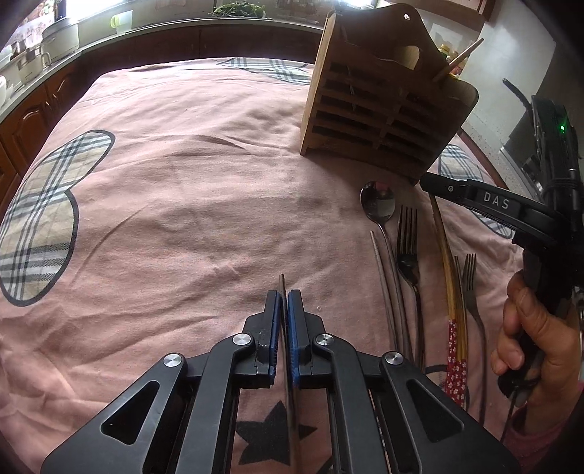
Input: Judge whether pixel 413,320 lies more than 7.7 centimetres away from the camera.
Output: Yep
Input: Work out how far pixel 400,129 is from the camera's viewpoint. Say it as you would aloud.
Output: Seventeen centimetres
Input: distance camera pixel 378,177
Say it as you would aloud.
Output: Twenty-one centimetres
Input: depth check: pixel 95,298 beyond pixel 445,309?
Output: Nope
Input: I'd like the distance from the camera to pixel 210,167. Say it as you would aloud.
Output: Seventeen centimetres
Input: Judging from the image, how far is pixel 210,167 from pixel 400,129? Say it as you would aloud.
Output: Seventeen centimetres
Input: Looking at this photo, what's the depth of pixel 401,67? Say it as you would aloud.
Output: Twelve centimetres
